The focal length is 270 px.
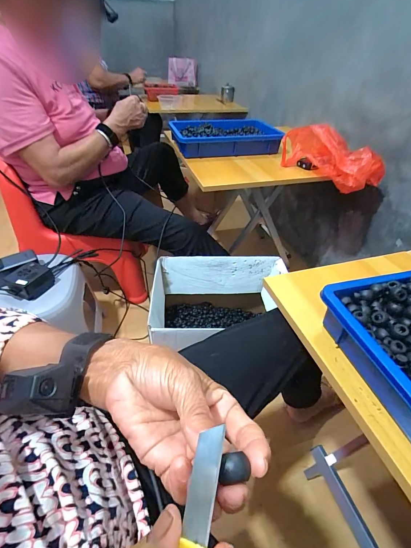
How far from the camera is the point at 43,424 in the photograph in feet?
0.920

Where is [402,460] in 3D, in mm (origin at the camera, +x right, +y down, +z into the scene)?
(180, 171, 257)

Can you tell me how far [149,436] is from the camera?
0.186 m

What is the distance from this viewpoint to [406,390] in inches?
9.91

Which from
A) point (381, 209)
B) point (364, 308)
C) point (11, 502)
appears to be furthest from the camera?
point (381, 209)

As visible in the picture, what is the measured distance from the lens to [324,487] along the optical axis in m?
0.644

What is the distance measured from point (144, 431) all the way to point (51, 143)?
0.743 metres

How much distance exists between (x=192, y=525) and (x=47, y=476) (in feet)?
0.595

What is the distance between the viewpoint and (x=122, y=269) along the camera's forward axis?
0.998 metres

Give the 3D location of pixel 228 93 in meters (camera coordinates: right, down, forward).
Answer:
(0.151, -1.215, 1.789)

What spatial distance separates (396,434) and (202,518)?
0.245 m

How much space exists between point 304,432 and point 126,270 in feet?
2.498

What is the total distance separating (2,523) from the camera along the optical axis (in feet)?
0.635

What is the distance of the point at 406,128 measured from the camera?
2.761 ft

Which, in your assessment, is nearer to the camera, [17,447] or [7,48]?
[17,447]

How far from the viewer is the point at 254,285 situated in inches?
35.04

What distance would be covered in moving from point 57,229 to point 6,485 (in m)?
0.769

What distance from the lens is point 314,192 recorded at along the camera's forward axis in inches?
42.69

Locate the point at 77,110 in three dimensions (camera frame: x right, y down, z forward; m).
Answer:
(-0.372, -0.474, 0.764)

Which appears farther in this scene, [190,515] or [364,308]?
[364,308]

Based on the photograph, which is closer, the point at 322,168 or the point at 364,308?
the point at 364,308

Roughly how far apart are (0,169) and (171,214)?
1.592 ft

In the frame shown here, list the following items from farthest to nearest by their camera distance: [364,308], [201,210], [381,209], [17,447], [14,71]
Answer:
[201,210], [381,209], [14,71], [364,308], [17,447]
